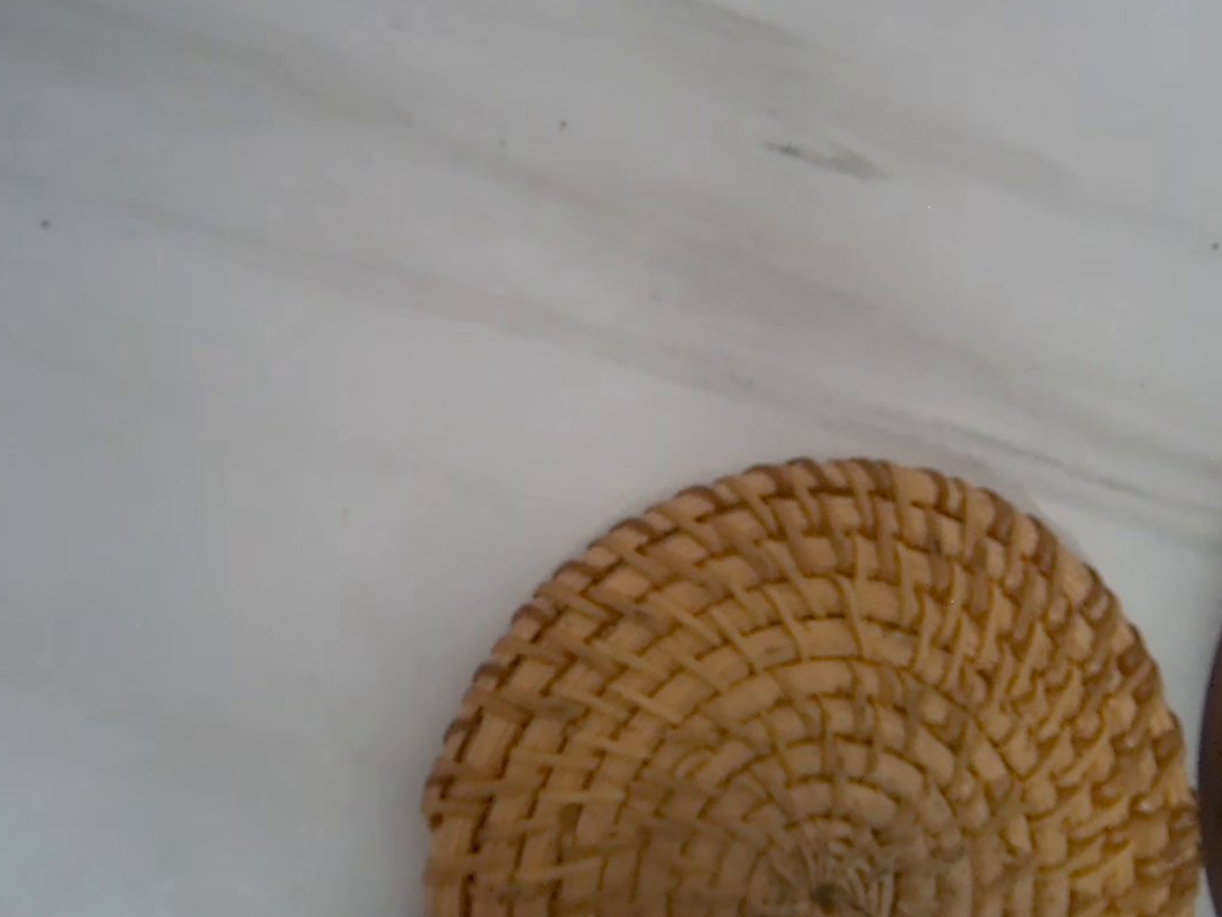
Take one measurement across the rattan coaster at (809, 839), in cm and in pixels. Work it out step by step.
Physical span ≈ 10.6 cm
Edges: (426, 865), (1198, 858)
Span in the image = √((1198 − 426)² + (865 − 858)²) = 772 px
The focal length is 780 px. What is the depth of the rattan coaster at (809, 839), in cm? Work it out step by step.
Distance from the camera = focal length × physical span ÷ span in the image = 780 × 10.6 ÷ 772 = 10.7 cm
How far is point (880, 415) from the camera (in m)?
0.108
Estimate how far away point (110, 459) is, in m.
0.094
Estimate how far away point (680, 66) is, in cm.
10.4
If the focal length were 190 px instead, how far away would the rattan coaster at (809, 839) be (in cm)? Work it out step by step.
Distance from the camera = focal length × physical span ÷ span in the image = 190 × 10.6 ÷ 772 = 2.6 cm
